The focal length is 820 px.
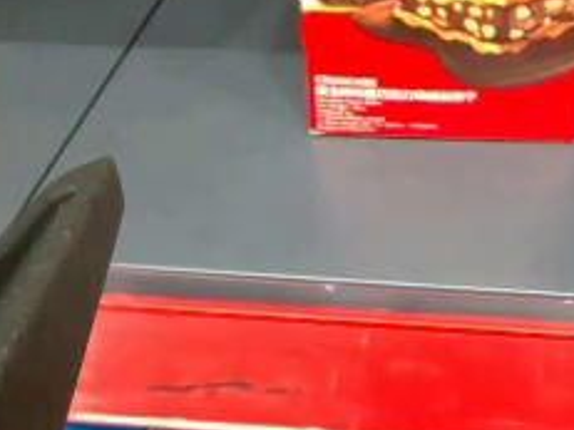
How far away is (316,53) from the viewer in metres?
0.290

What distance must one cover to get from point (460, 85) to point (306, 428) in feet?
0.439

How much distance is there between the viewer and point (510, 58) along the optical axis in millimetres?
286

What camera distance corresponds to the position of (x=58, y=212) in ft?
0.372

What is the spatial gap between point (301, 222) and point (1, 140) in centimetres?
12.3

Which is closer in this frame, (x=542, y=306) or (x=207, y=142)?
(x=542, y=306)

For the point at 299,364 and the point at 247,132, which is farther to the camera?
the point at 247,132

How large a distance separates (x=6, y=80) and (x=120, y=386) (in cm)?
15.6

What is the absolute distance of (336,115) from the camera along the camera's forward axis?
307 millimetres

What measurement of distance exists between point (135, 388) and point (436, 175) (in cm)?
12.5

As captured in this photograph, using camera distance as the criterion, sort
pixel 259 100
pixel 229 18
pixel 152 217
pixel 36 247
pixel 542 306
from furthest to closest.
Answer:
pixel 229 18, pixel 259 100, pixel 152 217, pixel 542 306, pixel 36 247

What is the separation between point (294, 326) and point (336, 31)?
0.351 ft

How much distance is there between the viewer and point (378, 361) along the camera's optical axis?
0.790 ft

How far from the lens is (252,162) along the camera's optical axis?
0.981 feet

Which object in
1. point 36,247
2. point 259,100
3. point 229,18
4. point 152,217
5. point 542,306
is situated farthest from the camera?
point 229,18

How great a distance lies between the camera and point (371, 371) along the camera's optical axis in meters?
0.243

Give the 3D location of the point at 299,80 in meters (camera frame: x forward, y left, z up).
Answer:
(0.341, -0.006, 0.056)

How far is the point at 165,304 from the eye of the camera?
0.815ft

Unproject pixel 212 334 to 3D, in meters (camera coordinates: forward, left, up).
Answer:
(0.247, 0.021, -0.036)

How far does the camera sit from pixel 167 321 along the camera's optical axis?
0.816 feet

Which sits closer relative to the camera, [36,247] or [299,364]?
[36,247]

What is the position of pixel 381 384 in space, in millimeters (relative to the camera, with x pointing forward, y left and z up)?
(243, -29, -51)

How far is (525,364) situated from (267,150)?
12.5 cm
